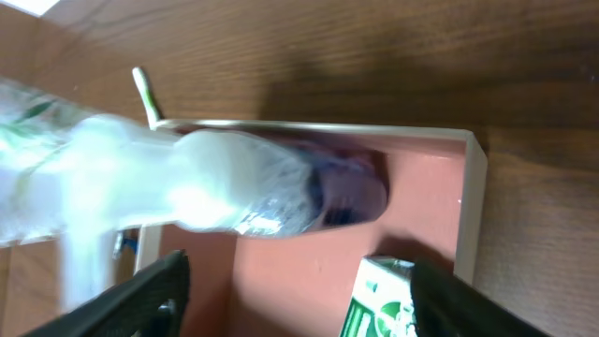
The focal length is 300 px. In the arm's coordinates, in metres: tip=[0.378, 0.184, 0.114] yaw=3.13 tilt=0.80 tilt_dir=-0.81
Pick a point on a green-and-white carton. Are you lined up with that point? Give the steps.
Green-and-white carton: at (379, 317)
Going straight down, the gripper lands at: (407, 239)
Error right in the picture ≈ -0.009 m
Error up in the picture ≈ -0.041 m
Picture right, in the arm's axes = (cos(yaw), sin(yaw)) = (cos(3.13), sin(3.13)) = (-1.000, 0.012)
Picture up, in the arm's axes = (-sin(yaw), cos(yaw)) = (-0.012, -1.000)
Move = error right × picture right + error up × picture up = -0.009 × (-1.000, 0.012) + (-0.041) × (-0.012, -1.000) = (0.009, 0.041) m
Goal = tip + move = (0.378, 0.184) + (0.009, 0.041) = (0.387, 0.225) m
Distance to move = √(0.009² + 0.041²) = 0.042 m
Lined up (within 0.02 m)? 0.042 ≥ 0.02, so no
